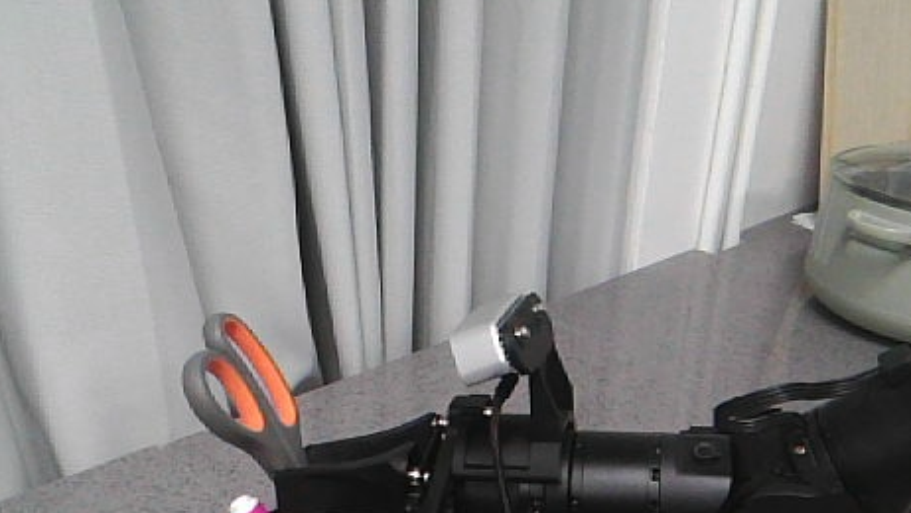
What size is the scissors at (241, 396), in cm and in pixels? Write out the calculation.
Physical size ≈ 7.1 cm
Endpoints: (205, 347), (295, 467)
Size in the image = √((295 − 205)² + (467 − 347)²) = 150 px
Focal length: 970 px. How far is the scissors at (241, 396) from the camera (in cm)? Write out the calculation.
Distance from the camera = focal length × physical size / size in the image = 970 × 7.1 / 150 = 45.9 cm
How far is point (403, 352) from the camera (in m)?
0.89
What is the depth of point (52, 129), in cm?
57.6
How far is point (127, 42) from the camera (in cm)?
58.9
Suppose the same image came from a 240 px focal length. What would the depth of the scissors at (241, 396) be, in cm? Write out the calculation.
Distance from the camera = focal length × physical size / size in the image = 240 × 7.1 / 150 = 11.4 cm
